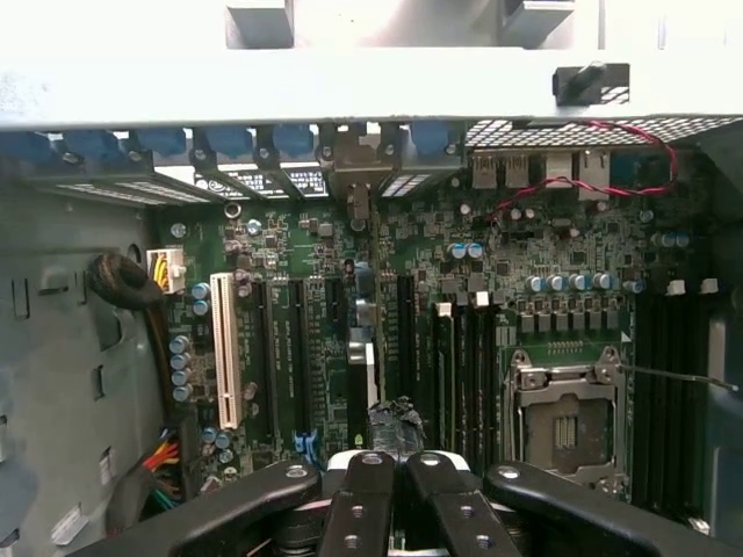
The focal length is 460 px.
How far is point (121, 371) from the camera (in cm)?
21.9
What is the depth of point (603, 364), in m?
0.270
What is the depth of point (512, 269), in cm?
26.5
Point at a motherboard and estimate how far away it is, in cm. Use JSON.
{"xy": [453, 310], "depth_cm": 24.9}
